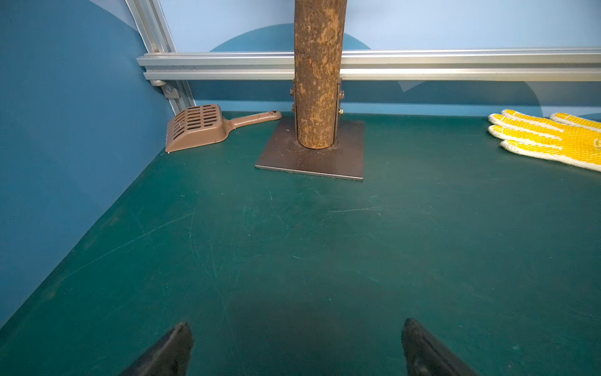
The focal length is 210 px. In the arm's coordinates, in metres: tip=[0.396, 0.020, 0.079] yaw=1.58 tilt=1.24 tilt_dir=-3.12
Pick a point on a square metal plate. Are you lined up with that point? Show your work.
Square metal plate: at (308, 159)
Where the gripper would land if lowered straight down: (301, 351)
Gap right in the image ≈ 0.013 m
Gap up in the image ≈ 0.204 m
Image right, in the arm's axes = (cos(yaw), sin(yaw)) = (cos(1.58), sin(1.58)) = (-0.009, 1.000)
Image up, in the arm's axes = (-sin(yaw), cos(yaw)) = (-1.000, -0.009)
Move = gap right × image right + gap up × image up = 0.013 × (-0.009, 1.000) + 0.204 × (-1.000, -0.009) = (-0.204, 0.011) m
Target = tip + move = (0.396, 0.020) + (-0.204, 0.011) = (0.192, 0.031) m
Length of the move = √((-0.204)² + 0.011²) = 0.204 m
Lined up (within 0.02 m)? 0.204 ≥ 0.02, so no
